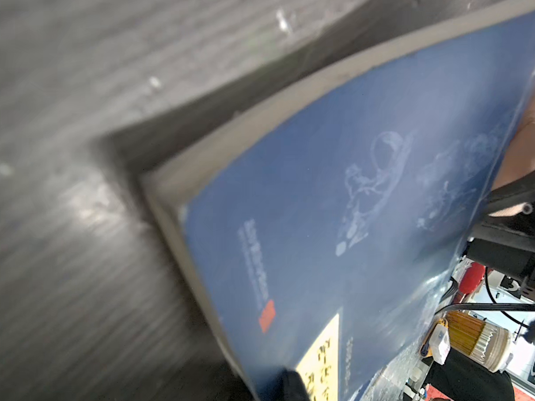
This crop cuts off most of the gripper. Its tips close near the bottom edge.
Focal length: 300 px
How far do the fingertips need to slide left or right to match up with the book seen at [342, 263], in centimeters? Right 2.2 centimeters.
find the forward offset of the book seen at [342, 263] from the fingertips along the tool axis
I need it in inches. 0.2 inches.
